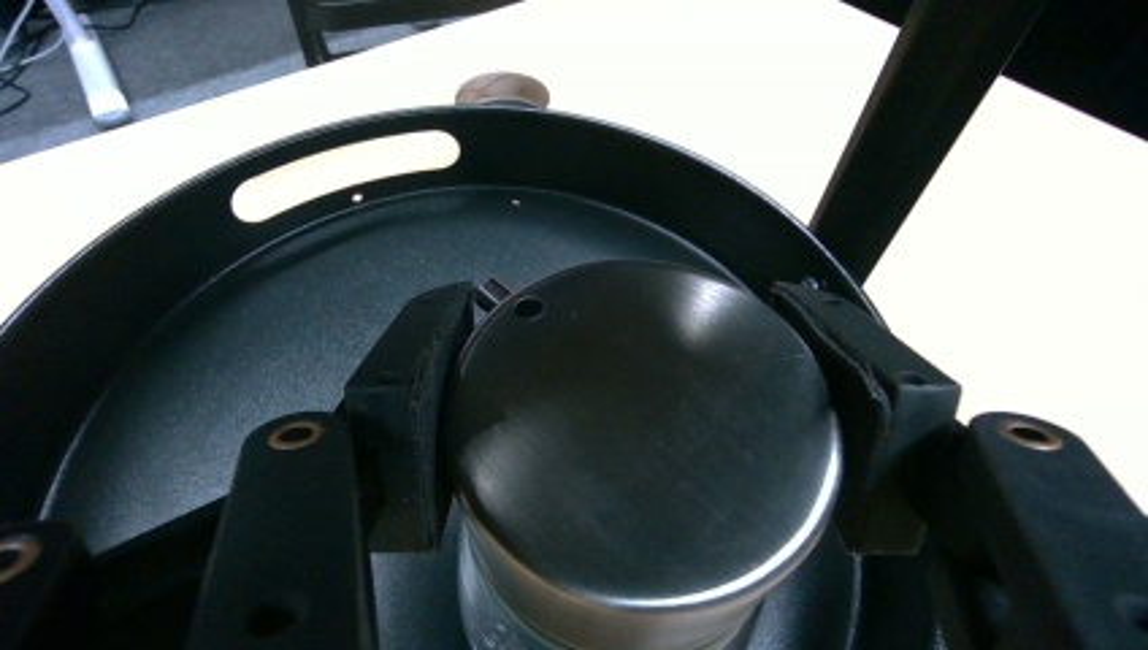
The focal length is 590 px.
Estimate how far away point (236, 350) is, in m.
0.205
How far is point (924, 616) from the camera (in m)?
0.126
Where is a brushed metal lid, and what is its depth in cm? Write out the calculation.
Position in the image: (643, 440)
Endpoints: (448, 455), (837, 455)
Size in pixels = 837 − 448 = 389 px
True size ≈ 4.9 cm
Depth = focal length × true size ÷ size in pixels = 590 × 4.9 ÷ 389 = 7.4 cm
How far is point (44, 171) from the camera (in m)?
0.263
